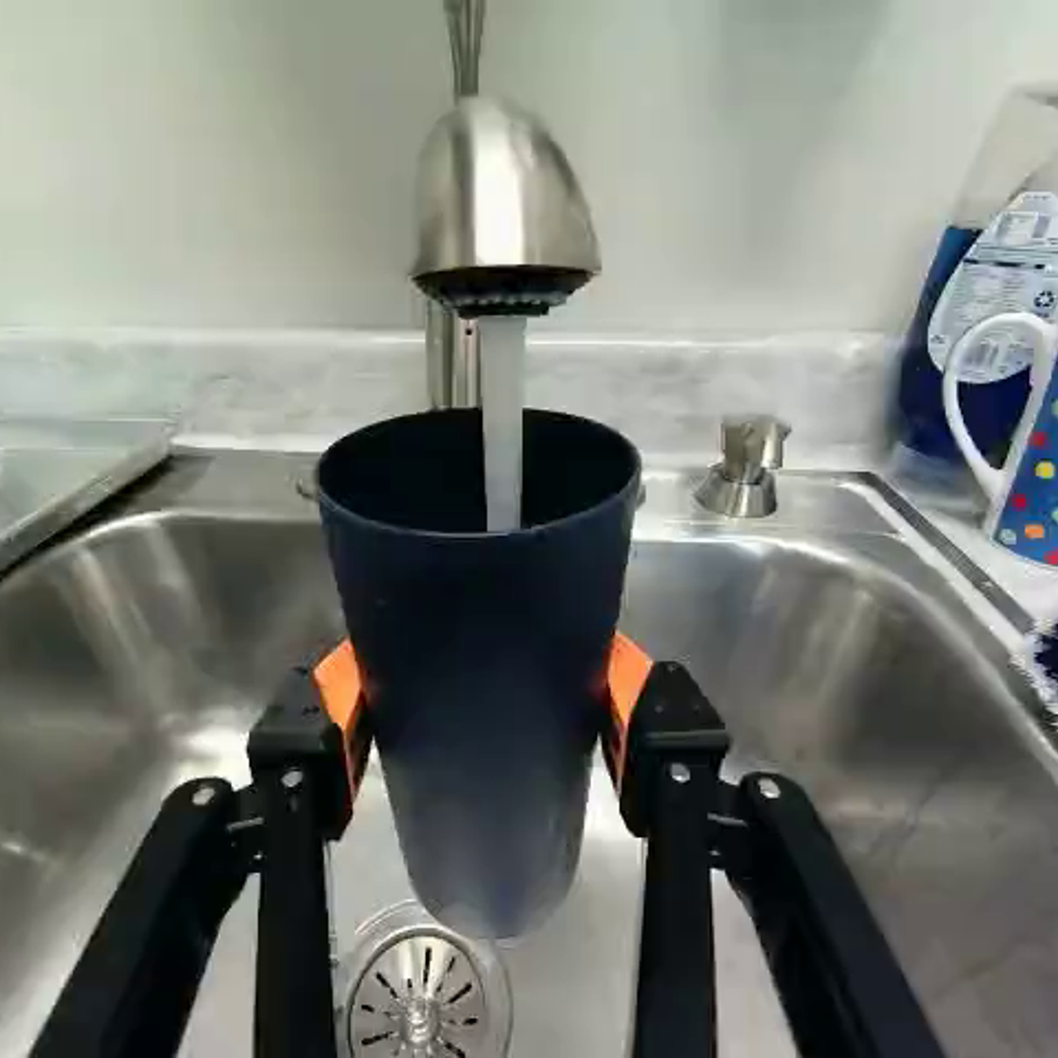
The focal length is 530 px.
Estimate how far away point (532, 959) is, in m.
0.336
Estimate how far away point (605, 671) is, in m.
0.122
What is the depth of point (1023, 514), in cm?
30.4
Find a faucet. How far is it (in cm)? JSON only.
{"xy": [508, 243], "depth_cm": 12.4}
